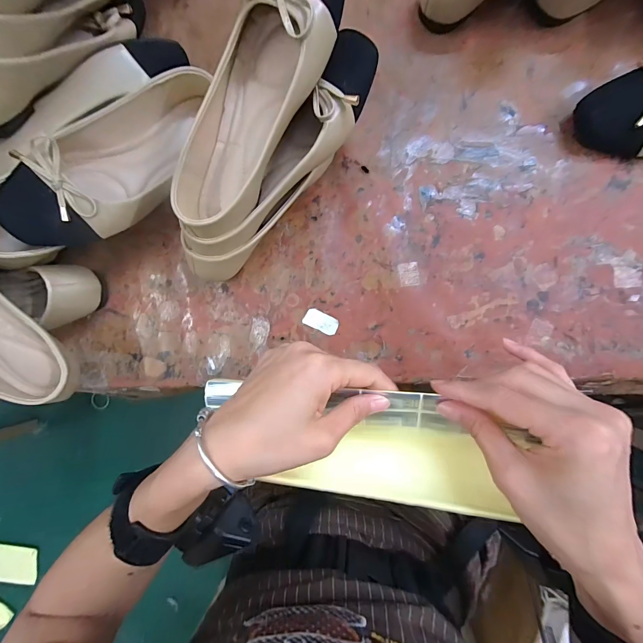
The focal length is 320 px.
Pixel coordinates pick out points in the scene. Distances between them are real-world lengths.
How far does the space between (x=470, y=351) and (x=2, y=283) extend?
1.791ft

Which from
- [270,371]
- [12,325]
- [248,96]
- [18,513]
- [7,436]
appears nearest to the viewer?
[270,371]

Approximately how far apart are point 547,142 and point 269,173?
0.303 meters

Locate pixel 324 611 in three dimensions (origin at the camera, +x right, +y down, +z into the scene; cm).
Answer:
(0.2, 20.9, 23.1)

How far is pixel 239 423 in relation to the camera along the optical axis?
0.191 metres

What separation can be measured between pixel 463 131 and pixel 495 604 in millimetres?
827

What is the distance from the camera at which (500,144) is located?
35.5 centimetres

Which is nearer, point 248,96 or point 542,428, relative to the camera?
point 542,428

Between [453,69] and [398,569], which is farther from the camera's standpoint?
[453,69]

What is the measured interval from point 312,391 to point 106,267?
1.144 ft

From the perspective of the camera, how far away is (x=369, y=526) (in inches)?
12.56

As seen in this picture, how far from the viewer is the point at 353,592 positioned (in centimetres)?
26.3

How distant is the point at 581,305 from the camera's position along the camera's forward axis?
34.6 centimetres

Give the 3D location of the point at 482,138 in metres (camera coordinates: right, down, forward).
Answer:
(0.179, -0.204, 0.357)

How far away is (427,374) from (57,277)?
1.350 feet

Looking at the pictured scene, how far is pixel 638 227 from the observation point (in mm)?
340

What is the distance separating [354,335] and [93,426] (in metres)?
1.381

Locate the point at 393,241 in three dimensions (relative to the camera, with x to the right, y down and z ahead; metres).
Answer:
(0.081, -0.091, 0.363)

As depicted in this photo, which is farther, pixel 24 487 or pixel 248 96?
pixel 24 487

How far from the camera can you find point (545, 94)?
1.157 feet

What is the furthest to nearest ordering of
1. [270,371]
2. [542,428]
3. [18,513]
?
[18,513] > [270,371] > [542,428]

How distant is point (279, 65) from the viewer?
0.906 ft

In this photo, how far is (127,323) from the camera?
1.294 feet
